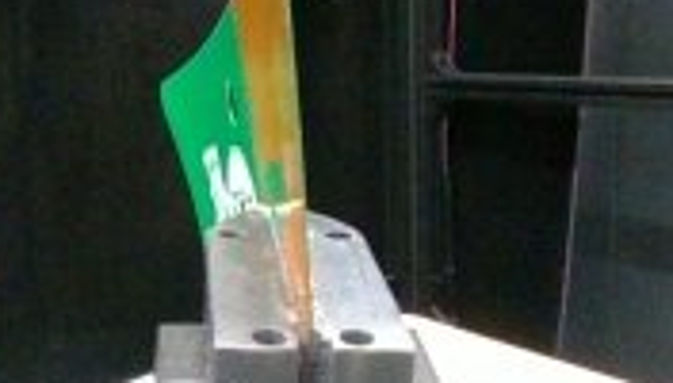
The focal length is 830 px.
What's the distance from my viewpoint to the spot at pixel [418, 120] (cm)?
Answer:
153.4 centimeters.
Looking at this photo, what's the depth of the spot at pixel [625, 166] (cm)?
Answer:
161.5 centimeters.
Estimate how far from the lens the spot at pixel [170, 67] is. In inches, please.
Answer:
52.6 inches.
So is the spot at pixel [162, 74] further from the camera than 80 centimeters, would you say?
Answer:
Yes.
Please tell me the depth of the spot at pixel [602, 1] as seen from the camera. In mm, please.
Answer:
1500 millimeters.
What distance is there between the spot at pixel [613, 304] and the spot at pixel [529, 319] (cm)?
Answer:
19.4 centimeters.
